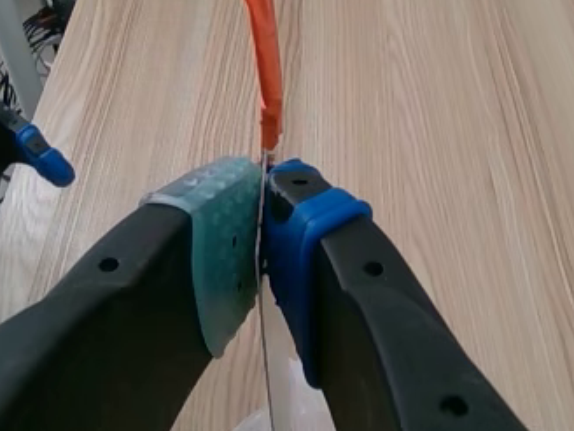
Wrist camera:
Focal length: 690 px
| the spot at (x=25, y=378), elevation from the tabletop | 31.6 centimetres |
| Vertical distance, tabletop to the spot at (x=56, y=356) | 31.4 centimetres |
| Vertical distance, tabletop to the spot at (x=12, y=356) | 31.5 centimetres |
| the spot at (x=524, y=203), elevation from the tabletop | 0.0 centimetres |
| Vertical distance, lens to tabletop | 38.2 centimetres |
